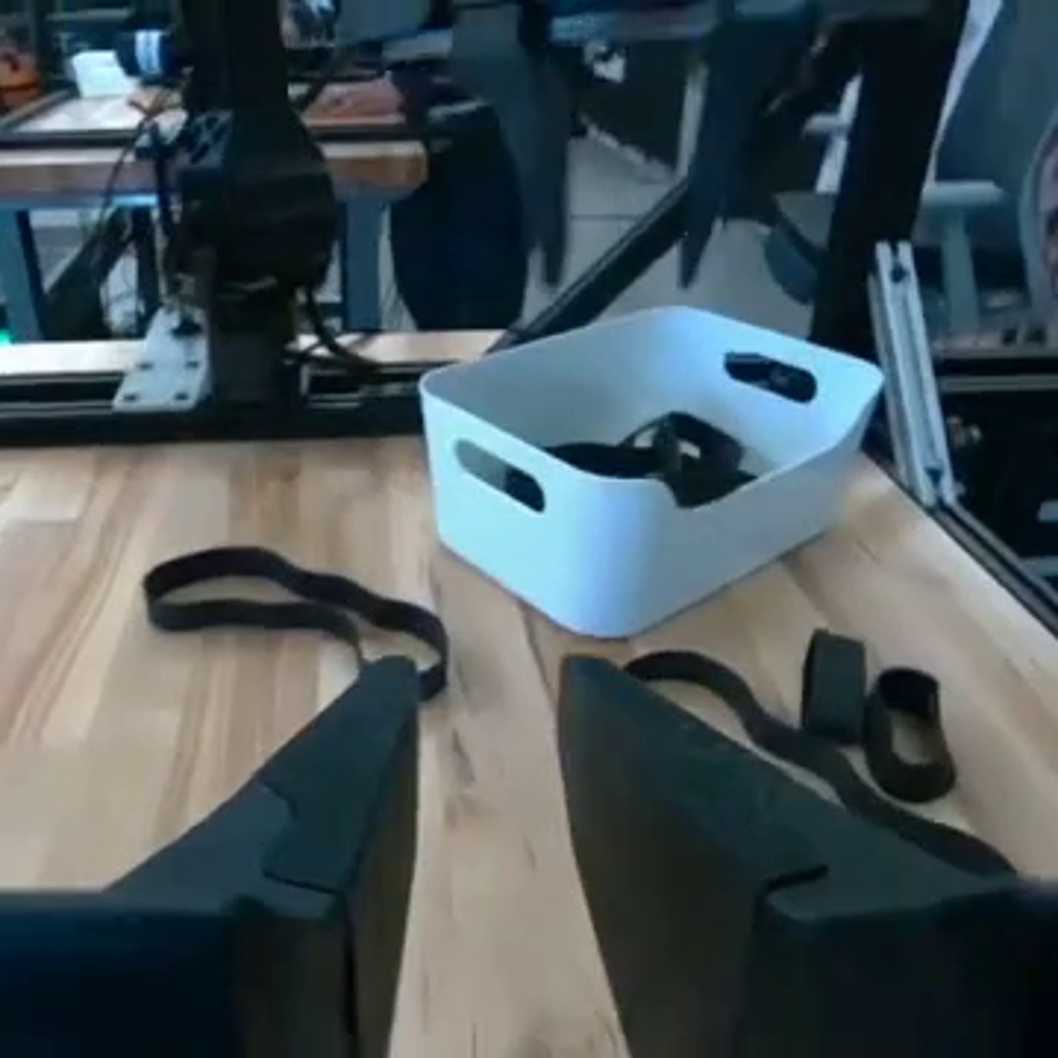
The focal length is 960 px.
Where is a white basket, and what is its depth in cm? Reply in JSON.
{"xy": [612, 559], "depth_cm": 38.1}
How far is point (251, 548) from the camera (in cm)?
44.4
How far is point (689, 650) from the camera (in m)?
0.400
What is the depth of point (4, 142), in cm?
151.2
